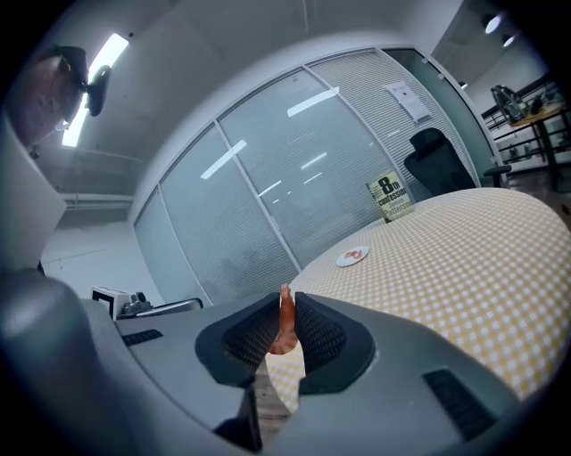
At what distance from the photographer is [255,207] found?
1.102 metres

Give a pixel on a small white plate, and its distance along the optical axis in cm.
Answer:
(352, 257), 54.3 cm

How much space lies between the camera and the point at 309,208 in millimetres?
1025

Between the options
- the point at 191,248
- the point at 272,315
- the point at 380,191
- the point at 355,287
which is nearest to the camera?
the point at 272,315

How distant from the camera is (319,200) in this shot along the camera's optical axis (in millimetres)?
1005

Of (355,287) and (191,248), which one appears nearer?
(355,287)

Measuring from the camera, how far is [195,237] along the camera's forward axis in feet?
4.095

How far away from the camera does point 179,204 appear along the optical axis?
1.264 metres

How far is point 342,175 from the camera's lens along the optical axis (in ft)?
3.137

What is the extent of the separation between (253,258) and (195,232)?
69.7 cm

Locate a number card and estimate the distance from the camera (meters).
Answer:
[391,198], 0.605 meters

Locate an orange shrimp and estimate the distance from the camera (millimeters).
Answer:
[286,335], 96 millimeters

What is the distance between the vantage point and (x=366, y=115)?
2.793 feet

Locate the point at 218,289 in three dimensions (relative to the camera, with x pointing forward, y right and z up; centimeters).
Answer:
(125.0, -71.0, -64.6)

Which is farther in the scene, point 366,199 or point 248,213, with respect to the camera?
point 248,213

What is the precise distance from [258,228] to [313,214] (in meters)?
0.466

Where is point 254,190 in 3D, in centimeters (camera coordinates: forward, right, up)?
(108.9, -26.3, 31.1)

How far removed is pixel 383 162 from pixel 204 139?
170.8 centimetres

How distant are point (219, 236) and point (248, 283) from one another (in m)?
0.515

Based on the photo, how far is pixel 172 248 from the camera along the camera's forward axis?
1338mm
